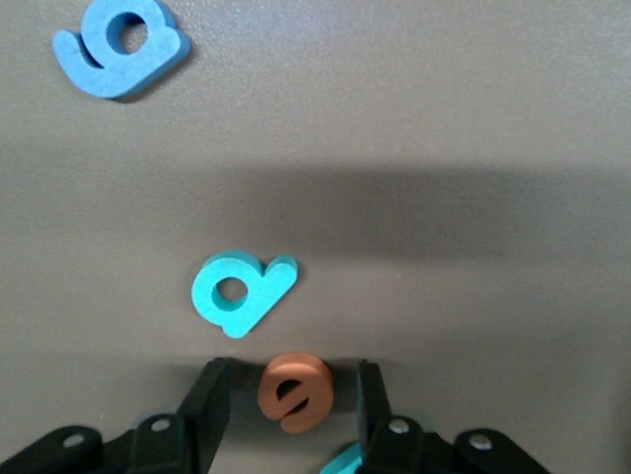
Give me the depth of the spot at pixel [138, 307].
Answer:
about 15.4 cm
If you stretched a string from the spot at pixel [108, 151] straight to the spot at pixel [555, 53], how long would it be?
Answer:
about 13.9 cm
Depth of the spot at pixel [407, 106] from the viewer?
Answer:
about 13.6 cm
How far away does the spot at pixel [555, 53] sit from the point where this was shot?
Answer:
about 13.1 cm
Between the spot at pixel [445, 385] and the spot at pixel [177, 136], which is further from where the shot was taken?
Answer:
the spot at pixel [445, 385]
The spot at pixel [299, 246]: more than 20 cm from the lens or not? (Y/N)
Answer:
N
If I'm looking through this camera, how far away is the spot at pixel [108, 151]?
Answer:
about 14.1 cm
How far off is the spot at pixel [177, 136] from the spot at pixel [407, 106]?
Answer:
about 7.1 cm
